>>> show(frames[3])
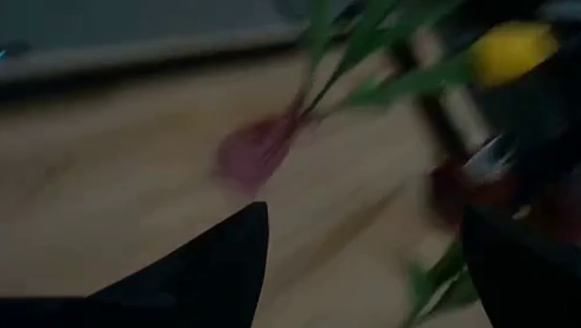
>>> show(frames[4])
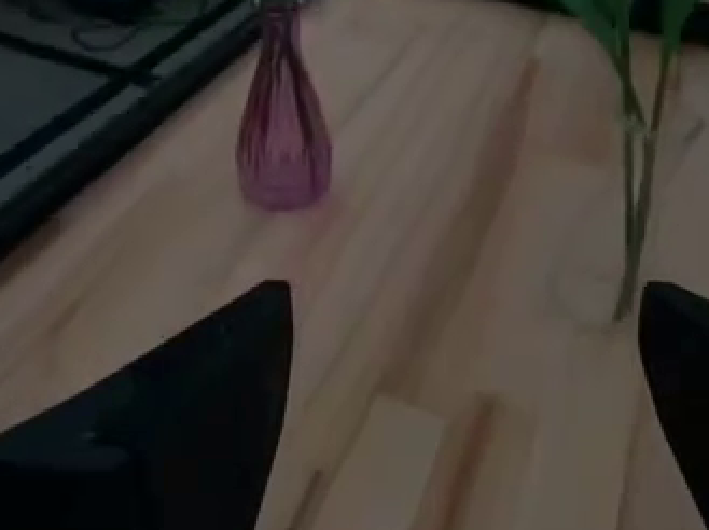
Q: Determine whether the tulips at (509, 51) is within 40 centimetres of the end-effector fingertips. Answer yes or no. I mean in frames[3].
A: Yes
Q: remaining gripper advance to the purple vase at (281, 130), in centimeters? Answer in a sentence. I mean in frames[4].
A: Along the gripper's pointing direction, the purple vase at (281, 130) lies ahead of the fingertips by 36.5 centimetres.
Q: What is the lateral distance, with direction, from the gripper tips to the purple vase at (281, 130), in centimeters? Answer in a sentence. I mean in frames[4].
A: To line the gripper up with the purple vase at (281, 130), it needs to move 9.9 centimetres left.
